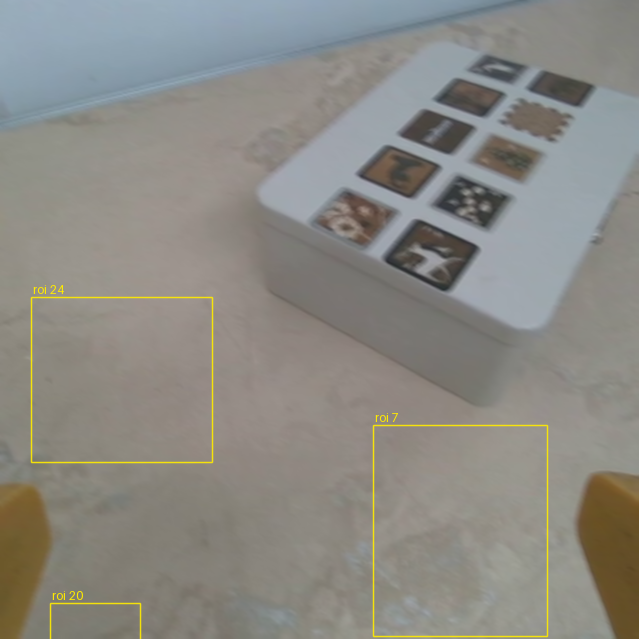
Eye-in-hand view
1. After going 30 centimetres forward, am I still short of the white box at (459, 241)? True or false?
False.
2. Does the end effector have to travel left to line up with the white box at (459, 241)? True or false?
False.
